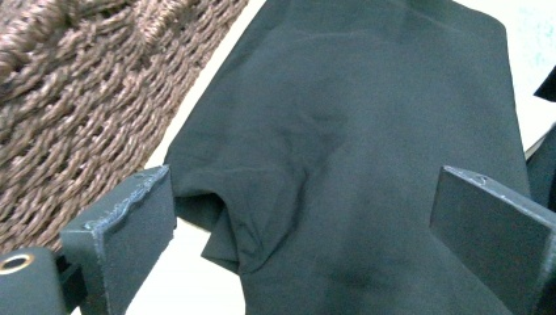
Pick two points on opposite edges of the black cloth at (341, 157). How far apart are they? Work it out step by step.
Physical size: about 22.3 cm
Edge pixels: (167, 157), (523, 157)
Apparent size = 523 - 167 = 356 px
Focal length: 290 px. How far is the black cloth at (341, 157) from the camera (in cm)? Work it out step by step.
Depth = focal length * physical size / apparent size = 290 * 22.3 / 356 = 18.2 cm
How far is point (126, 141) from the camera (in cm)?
18.5
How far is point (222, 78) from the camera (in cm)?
21.2
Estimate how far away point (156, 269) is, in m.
0.181
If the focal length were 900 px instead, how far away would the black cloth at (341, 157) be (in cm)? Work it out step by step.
Depth = focal length * physical size / apparent size = 900 * 22.3 / 356 = 56.4 cm
